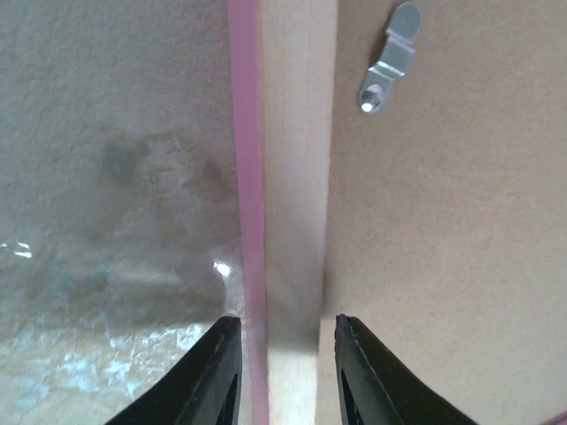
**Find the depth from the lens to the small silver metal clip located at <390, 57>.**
about 81mm

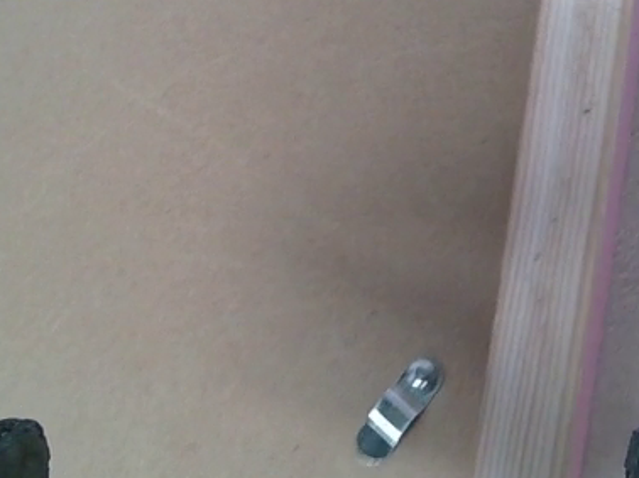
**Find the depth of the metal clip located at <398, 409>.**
about 134mm

